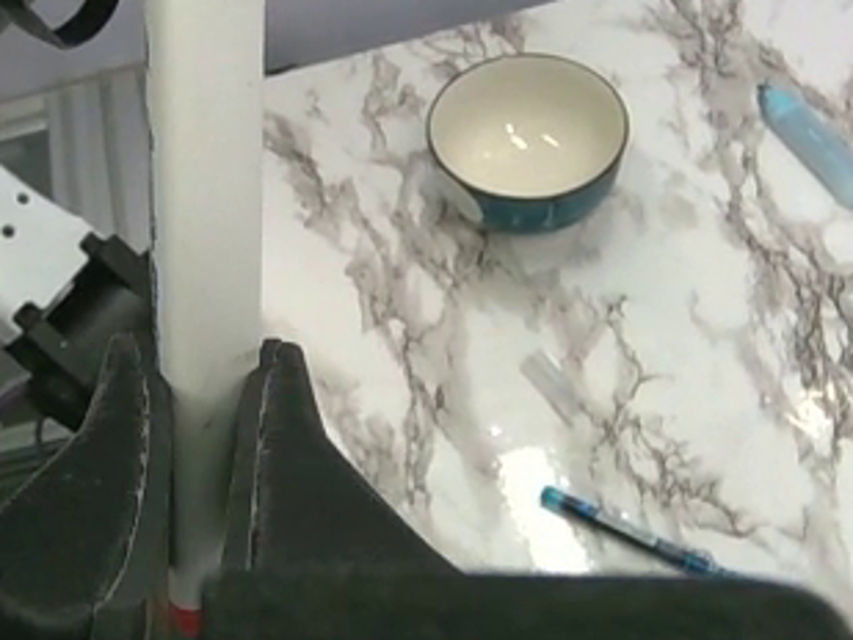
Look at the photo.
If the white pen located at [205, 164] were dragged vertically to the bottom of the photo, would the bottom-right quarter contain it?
no
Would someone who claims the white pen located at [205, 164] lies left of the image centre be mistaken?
no
